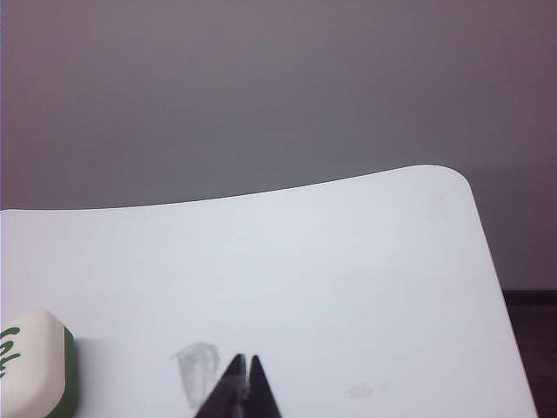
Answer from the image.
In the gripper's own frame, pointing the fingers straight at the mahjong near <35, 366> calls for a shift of 18.0 cm left and 17.5 cm down.
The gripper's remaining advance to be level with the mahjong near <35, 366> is 12.5 cm.
